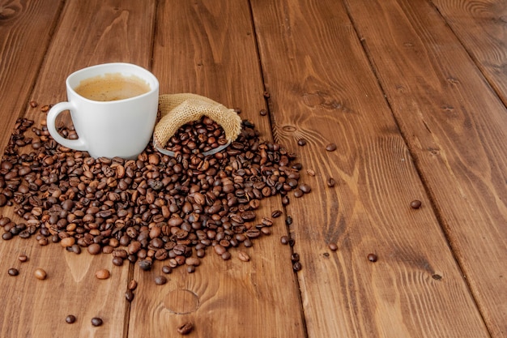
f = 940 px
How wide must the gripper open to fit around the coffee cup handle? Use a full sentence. The true width of the coffee cup handle is 0.031 m.
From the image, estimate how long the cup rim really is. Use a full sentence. The longest side of the cup rim is approximately 0.085 m.
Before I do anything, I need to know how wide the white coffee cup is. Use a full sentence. In reality, the white coffee cup is 0.084 m wide.
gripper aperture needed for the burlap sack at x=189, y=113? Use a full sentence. A gripper closing on the burlap sack at x=189, y=113 needs an opening of about 0.076 m.
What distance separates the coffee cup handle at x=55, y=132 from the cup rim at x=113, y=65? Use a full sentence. Going straight from the coffee cup handle at x=55, y=132 to the cup rim at x=113, y=65 covers 0.084 m.
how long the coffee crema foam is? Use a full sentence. The estimate for the length of the coffee crema foam is 0.070 m.
